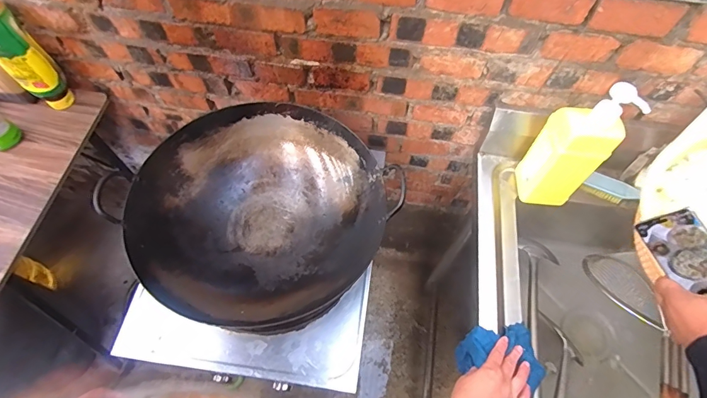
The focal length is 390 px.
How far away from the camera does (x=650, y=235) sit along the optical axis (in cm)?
52.4

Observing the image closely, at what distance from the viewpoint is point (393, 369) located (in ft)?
4.512

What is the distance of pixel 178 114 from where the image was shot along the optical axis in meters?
0.973

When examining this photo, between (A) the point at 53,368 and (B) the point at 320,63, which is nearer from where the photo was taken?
(B) the point at 320,63

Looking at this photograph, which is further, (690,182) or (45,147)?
(45,147)

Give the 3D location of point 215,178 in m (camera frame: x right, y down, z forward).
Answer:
(-0.281, -0.042, 0.801)

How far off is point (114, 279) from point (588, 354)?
1537 mm

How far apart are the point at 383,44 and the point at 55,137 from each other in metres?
0.756

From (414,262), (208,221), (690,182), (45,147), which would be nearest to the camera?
(690,182)

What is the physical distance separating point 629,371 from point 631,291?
0.671ft

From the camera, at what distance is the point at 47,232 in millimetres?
1603

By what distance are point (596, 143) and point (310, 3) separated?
0.505 m

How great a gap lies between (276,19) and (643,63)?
0.609m

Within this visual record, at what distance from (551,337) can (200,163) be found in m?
0.827

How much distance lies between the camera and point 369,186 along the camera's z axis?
29.17 inches

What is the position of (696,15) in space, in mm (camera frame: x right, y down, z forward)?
(491, -263, 562)

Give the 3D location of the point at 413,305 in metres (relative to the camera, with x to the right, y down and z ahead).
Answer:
(0.222, 0.395, 1.460)

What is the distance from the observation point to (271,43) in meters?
0.724

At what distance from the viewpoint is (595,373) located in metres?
0.822

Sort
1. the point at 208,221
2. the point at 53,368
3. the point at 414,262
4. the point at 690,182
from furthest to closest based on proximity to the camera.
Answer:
1. the point at 414,262
2. the point at 53,368
3. the point at 208,221
4. the point at 690,182

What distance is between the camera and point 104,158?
1.245m

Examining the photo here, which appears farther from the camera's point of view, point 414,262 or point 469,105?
point 414,262

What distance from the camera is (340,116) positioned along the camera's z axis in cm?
86.6
